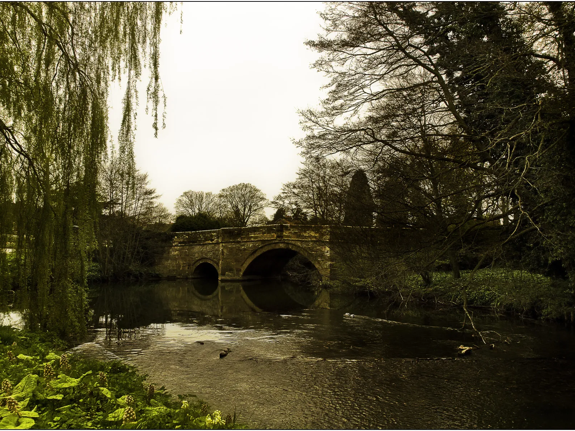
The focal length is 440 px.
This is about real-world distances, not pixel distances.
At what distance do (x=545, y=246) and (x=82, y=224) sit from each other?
873 cm

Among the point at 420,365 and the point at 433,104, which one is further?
the point at 433,104

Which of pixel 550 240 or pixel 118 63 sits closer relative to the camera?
pixel 118 63

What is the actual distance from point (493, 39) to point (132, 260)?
22343 mm

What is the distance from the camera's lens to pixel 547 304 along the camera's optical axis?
954 cm

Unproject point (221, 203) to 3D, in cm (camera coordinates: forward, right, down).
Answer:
(4037, -612, -115)

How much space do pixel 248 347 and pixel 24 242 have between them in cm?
428

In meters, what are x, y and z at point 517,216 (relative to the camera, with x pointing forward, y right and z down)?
(7.90, 4.15, 0.02)

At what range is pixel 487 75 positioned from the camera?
825 cm

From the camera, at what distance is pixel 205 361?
6681 mm

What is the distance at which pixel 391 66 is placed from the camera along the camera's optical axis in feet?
32.7

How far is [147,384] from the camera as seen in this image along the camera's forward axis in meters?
4.68

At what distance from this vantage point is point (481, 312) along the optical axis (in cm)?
1134

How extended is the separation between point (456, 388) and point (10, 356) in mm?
4866

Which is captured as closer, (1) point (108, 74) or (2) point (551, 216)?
(1) point (108, 74)

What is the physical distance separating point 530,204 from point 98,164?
307 inches

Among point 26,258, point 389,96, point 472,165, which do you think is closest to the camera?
point 26,258

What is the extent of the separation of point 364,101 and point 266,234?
51.0 feet

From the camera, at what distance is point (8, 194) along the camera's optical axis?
469 centimetres

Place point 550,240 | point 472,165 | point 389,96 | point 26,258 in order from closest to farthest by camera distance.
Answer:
point 26,258 < point 550,240 < point 472,165 < point 389,96

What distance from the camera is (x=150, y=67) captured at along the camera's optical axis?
5.09m

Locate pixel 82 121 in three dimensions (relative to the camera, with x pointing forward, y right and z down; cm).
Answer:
(488, -231, -106)

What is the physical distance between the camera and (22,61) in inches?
179
